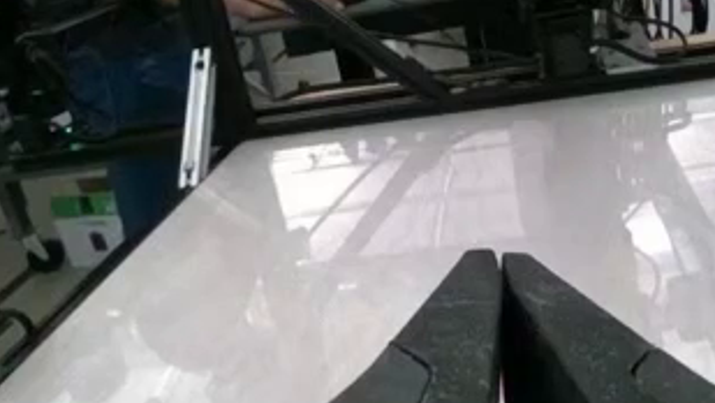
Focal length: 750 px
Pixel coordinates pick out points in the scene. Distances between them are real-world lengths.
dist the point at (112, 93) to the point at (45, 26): 10.5 centimetres
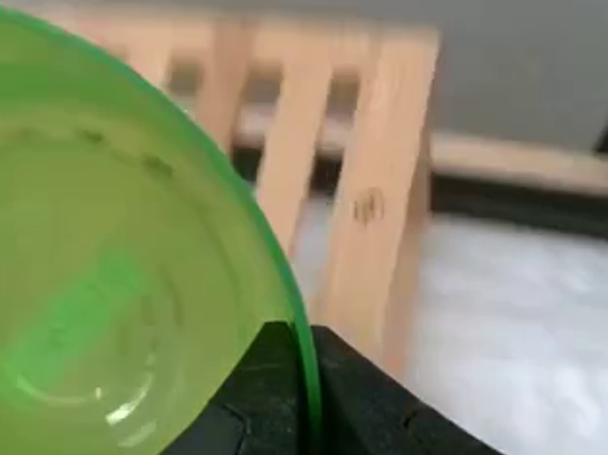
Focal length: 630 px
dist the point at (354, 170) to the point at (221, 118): 4.4 centimetres
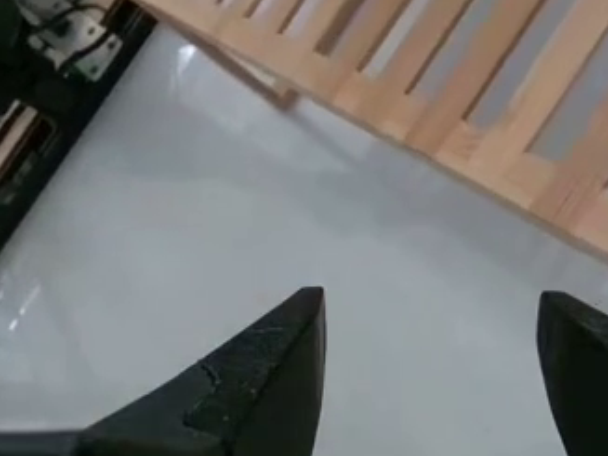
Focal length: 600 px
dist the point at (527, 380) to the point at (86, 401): 37.0 centimetres
